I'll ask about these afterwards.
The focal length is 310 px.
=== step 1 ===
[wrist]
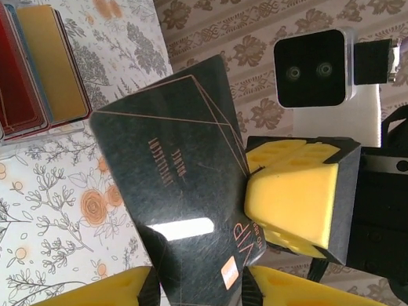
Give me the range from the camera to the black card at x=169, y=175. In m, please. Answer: 0.09 meters
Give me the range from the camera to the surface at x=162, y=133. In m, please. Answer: 0.09 meters
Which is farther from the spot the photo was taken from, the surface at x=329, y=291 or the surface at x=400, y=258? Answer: the surface at x=400, y=258
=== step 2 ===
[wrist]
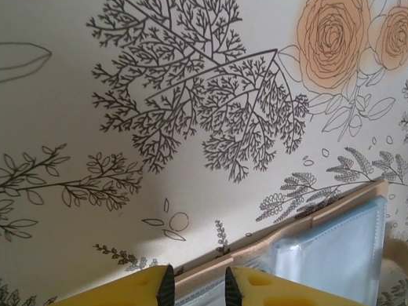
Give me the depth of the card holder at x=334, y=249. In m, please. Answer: 0.15 meters
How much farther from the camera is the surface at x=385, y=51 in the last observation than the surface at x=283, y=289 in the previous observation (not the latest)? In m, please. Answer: 0.07 meters
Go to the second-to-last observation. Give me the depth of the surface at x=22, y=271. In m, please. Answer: 0.23 meters
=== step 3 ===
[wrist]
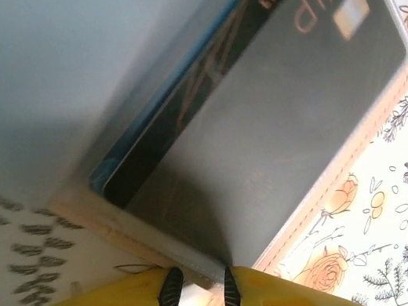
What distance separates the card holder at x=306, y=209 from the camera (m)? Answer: 0.11 meters
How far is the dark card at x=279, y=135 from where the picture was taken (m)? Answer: 0.10 meters
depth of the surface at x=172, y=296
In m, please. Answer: 0.09 meters
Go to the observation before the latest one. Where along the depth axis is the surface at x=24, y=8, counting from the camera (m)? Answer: 0.07 meters
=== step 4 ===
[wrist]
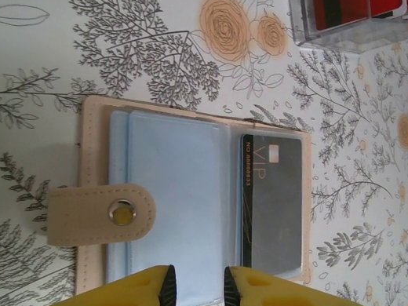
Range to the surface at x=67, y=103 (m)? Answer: 0.13 meters
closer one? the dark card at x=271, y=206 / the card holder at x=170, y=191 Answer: the card holder
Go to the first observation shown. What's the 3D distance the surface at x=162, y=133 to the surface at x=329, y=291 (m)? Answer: 0.06 meters
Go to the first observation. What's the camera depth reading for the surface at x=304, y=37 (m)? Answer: 0.17 meters
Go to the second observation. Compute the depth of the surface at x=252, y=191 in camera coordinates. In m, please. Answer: 0.12 meters
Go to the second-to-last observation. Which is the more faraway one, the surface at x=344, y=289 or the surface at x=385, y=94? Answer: the surface at x=344, y=289
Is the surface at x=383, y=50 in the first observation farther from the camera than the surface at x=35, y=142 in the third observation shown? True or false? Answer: true
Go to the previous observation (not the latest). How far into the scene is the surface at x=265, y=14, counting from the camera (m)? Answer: 0.08 meters
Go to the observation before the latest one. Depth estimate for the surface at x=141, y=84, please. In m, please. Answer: 0.07 meters
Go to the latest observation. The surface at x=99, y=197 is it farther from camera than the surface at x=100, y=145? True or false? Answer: false
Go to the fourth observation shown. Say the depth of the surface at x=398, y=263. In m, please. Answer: 0.31 meters
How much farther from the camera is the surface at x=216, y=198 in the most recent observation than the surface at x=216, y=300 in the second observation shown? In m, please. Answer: 0.05 meters
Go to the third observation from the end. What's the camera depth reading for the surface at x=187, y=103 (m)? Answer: 0.10 meters
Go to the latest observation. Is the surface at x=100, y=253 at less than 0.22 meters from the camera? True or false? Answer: true
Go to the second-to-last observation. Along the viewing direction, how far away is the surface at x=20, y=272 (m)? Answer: 0.07 meters
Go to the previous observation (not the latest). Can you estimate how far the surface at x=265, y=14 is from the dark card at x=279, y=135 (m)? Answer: 0.03 meters
